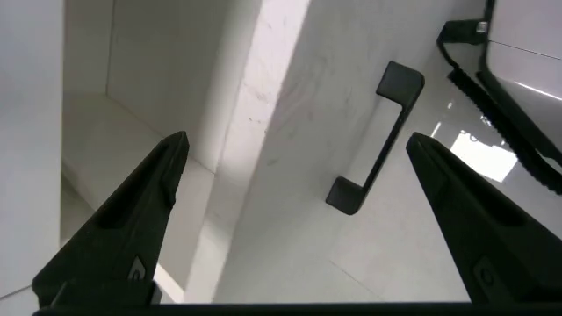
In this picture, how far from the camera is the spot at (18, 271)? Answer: In camera coordinates, the spot at (18, 271) has a depth of 191 mm.
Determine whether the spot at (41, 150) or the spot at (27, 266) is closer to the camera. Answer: Comparing the spot at (41, 150) and the spot at (27, 266), the smaller distance from the camera belongs to the spot at (41, 150).
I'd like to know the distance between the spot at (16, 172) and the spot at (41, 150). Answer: Going straight from the spot at (16, 172) to the spot at (41, 150) covers 17 mm.
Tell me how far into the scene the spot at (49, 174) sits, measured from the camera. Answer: In this image, the depth of the spot at (49, 174) is roughly 177 mm.
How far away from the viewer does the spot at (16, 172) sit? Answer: From where the picture was taken, the spot at (16, 172) is about 162 mm away.
